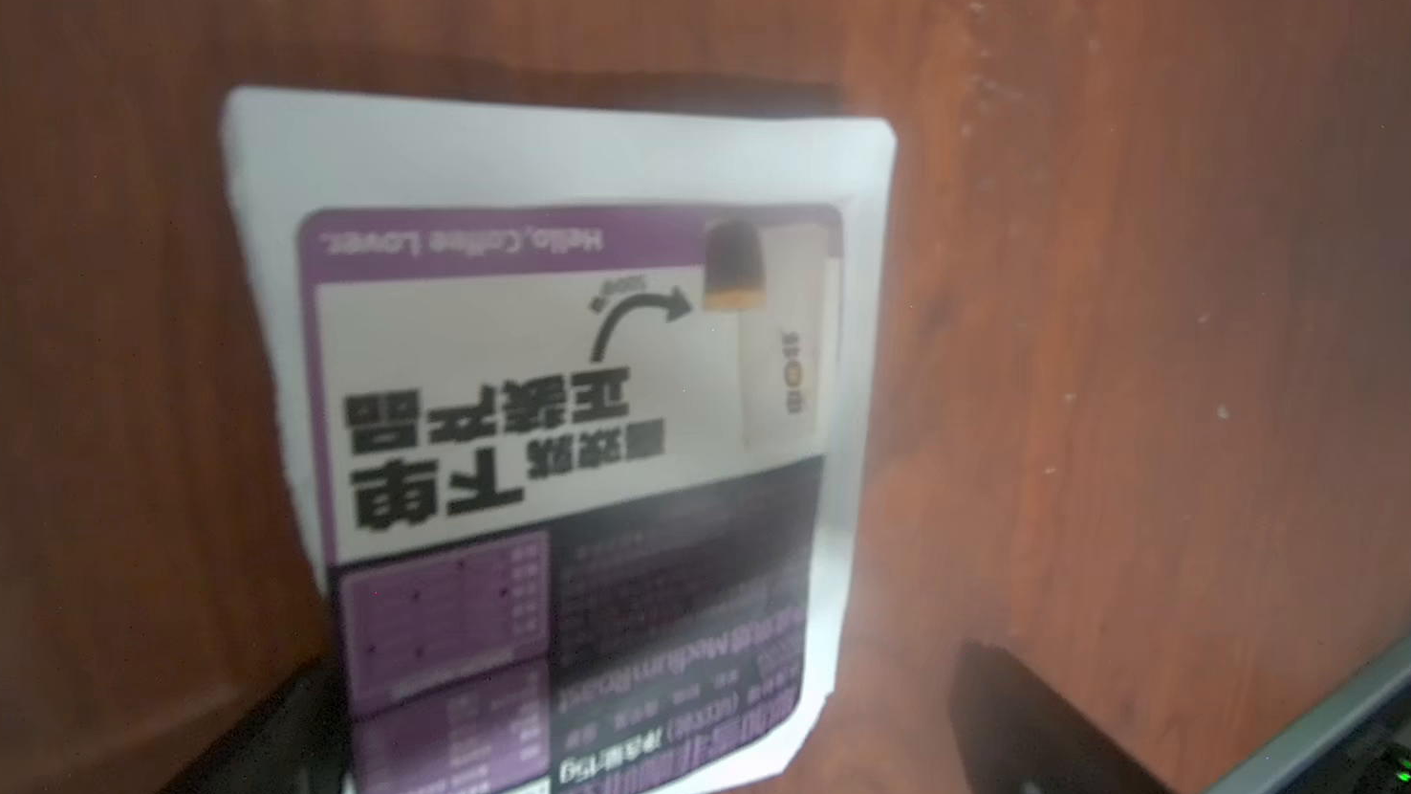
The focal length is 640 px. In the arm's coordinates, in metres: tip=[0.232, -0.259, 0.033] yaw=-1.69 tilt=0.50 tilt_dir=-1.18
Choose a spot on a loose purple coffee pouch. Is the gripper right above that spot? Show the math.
Loose purple coffee pouch: at (571, 414)
Going straight down, the gripper lands at: (641, 638)
Gap right in the image ~ -0.010 m
Gap up in the image ~ 0.037 m
Image right, in the arm's axes = (cos(yaw), sin(yaw)) = (cos(-1.69), sin(-1.69)) = (-0.119, -0.993)
Image up, in the arm's axes = (-sin(yaw), cos(yaw)) = (0.993, -0.119)
Move = gap right * image right + gap up * image up = -0.010 * (-0.119, -0.993) + 0.037 * (0.993, -0.119) = (0.038, 0.006) m
New position = tip + move = (0.232, -0.259) + (0.038, 0.006) = (0.270, -0.253) m
Length of the move = sqrt(0.038**2 + 0.006**2) = 0.038 m
Lined up (within 0.02 m)? 0.038 >= 0.02, so no
